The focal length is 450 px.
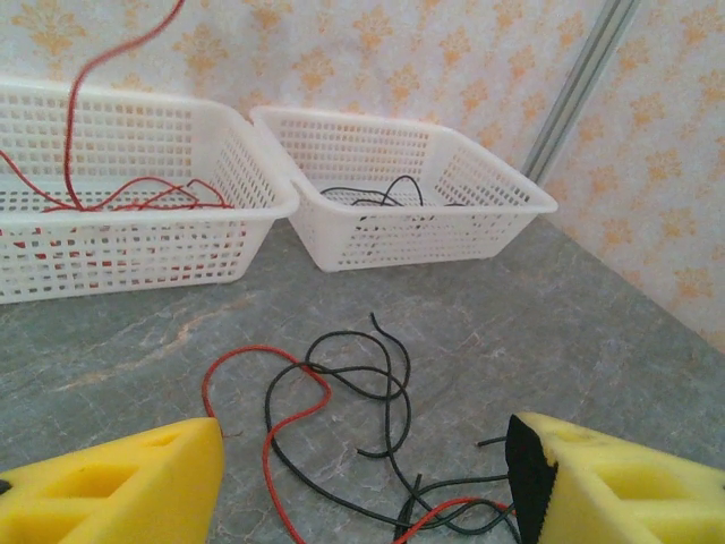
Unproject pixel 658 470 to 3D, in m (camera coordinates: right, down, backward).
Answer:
(0.047, 0.031, -0.068)

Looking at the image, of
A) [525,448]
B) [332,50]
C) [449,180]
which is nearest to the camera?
[525,448]

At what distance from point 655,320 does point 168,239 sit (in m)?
0.630

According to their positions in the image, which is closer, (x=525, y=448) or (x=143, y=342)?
(x=525, y=448)

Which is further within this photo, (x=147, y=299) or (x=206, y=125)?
(x=206, y=125)

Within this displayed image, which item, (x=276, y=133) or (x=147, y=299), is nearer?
(x=147, y=299)

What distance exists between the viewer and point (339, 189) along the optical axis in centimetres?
65.9

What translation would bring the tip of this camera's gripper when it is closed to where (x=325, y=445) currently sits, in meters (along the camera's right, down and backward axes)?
(-0.024, 0.093, -0.236)

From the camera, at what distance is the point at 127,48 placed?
47.4cm

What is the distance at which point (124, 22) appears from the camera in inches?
18.05

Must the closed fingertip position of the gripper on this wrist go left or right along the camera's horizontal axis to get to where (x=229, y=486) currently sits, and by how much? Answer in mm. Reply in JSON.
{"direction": "left", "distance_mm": 84}

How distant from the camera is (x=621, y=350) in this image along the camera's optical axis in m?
0.530

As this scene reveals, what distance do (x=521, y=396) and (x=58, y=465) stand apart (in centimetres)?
41.8

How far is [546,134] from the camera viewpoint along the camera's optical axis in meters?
0.835

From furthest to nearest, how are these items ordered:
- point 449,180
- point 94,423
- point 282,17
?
point 449,180
point 282,17
point 94,423

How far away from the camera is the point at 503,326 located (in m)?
0.508

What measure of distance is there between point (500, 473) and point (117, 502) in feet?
1.143

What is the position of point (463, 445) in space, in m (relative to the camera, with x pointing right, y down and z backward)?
(0.087, 0.141, -0.362)

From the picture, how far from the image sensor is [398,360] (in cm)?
42.0

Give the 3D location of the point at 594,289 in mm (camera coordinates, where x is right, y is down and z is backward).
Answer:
(341, 24, -638)

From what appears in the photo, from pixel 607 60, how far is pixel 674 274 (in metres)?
0.374

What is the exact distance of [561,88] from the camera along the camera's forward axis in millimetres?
796

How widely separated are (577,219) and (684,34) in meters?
0.314

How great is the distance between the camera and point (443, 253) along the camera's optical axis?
0.554 meters

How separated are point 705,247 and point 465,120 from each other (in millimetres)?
408

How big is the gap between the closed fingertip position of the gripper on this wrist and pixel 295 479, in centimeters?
23.9

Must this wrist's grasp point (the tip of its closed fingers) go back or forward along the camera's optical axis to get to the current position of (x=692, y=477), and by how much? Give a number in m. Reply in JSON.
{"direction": "back", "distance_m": 0.029}
